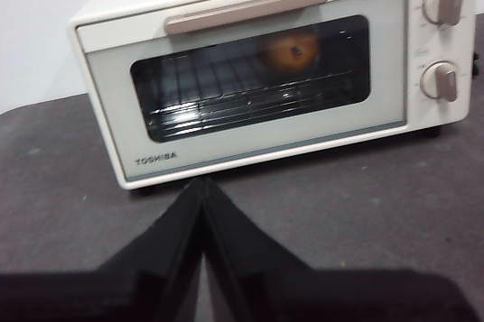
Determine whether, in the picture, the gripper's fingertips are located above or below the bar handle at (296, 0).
Below.

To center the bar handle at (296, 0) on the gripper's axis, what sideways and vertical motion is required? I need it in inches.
3.0 inches to the right, 1.5 inches up.

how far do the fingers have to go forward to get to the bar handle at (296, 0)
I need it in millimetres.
About 237 millimetres.

